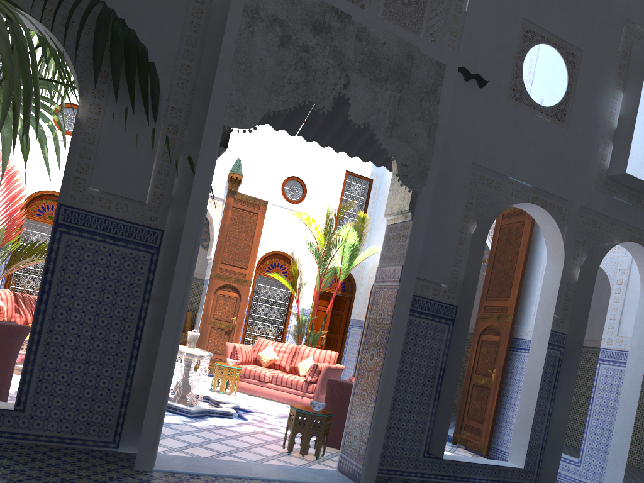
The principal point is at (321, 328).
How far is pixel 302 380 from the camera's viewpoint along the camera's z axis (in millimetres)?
6266

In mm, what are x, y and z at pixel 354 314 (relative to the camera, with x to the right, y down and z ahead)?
(490, -218, 8342)

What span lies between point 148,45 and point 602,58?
3.03m

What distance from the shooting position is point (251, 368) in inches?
256

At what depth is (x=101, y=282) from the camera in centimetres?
261

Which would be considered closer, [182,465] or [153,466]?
[153,466]

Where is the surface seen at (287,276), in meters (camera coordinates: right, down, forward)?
(-0.49, -0.75, 7.90)

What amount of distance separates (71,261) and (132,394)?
0.69 meters

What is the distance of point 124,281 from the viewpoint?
2653 mm

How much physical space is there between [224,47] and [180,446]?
225 centimetres

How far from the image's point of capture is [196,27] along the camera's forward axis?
2.71 meters

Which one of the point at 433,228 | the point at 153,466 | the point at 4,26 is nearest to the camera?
the point at 4,26

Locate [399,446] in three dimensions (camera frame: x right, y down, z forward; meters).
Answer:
(0.47, 0.71, 3.35)

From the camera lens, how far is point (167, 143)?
8.78 ft

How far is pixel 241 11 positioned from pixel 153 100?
0.57 m

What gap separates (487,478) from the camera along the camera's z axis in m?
3.64

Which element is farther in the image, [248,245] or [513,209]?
[248,245]

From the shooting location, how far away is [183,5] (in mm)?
2671

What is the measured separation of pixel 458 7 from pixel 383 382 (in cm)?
230

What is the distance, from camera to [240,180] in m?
7.43

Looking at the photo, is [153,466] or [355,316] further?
[355,316]

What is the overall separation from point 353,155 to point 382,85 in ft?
3.47

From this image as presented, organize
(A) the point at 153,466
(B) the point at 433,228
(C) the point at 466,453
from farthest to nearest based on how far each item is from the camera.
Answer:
(C) the point at 466,453
(B) the point at 433,228
(A) the point at 153,466
